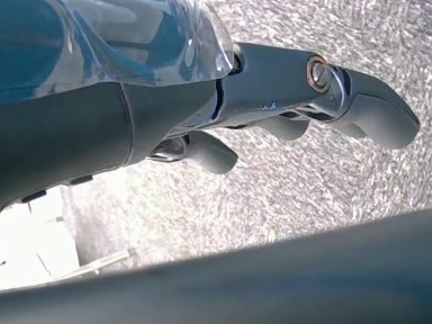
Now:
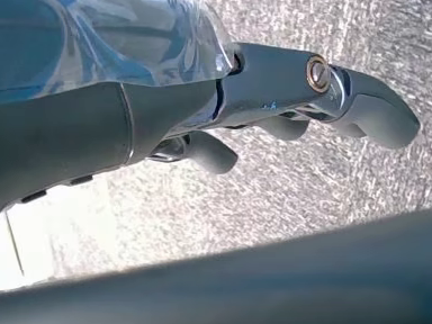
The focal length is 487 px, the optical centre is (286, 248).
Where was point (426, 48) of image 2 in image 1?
out of view
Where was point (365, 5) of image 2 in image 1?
out of view
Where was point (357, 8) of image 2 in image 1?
out of view
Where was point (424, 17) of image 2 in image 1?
out of view
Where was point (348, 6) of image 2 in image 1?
out of view
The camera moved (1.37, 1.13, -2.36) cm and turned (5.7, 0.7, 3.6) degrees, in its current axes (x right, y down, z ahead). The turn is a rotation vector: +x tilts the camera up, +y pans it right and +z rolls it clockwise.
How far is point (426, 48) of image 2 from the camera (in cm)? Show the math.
Match in image 1: out of view, so can't triangulate
Depth ~ 58.7 cm
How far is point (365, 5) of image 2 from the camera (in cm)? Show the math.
Match in image 1: out of view, so can't triangulate
Depth ~ 63.0 cm
